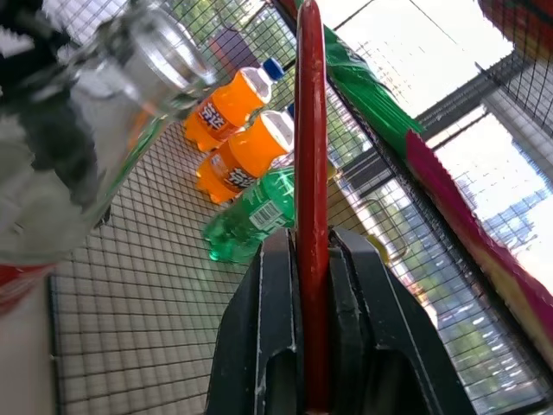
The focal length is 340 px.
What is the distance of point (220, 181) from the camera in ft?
1.22

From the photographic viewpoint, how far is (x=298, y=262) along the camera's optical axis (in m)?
0.07

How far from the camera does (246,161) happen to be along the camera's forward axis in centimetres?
36.0

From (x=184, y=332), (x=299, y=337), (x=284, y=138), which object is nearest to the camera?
(x=299, y=337)

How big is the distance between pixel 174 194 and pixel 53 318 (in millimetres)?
173

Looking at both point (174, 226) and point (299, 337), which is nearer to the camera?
point (299, 337)

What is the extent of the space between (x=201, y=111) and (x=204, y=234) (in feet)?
0.55

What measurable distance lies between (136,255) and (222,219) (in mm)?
99

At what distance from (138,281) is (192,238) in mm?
86

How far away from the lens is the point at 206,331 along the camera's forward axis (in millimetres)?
257

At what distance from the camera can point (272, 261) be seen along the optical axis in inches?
2.98

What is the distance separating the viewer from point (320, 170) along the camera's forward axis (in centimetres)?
7.7

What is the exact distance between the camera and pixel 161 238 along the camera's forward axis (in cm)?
28.2

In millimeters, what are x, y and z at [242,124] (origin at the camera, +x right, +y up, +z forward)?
(-38, 100, 413)

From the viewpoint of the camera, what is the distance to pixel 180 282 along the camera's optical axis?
0.882ft

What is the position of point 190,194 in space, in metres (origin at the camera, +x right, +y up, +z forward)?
(-0.087, 0.013, 0.357)

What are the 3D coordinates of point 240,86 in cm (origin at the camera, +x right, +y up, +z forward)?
(-4.0, 14.3, 40.6)

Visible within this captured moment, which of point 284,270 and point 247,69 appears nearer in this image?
point 284,270

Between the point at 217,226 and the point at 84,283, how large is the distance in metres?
0.14

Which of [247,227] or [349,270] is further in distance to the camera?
[247,227]

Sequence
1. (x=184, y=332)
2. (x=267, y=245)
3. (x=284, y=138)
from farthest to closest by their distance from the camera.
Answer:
(x=284, y=138)
(x=184, y=332)
(x=267, y=245)

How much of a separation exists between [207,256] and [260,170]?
0.11 meters

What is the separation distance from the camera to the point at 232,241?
320mm
